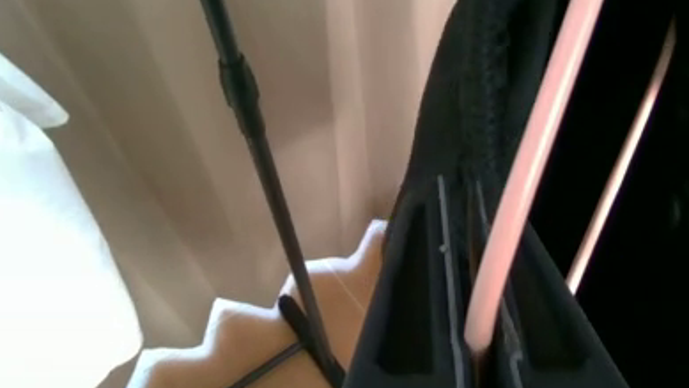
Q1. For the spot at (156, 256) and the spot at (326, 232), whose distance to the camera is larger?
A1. spot at (326, 232)

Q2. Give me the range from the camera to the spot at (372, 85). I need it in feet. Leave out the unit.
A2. 3.3

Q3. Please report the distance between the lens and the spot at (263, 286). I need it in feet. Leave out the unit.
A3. 4.2

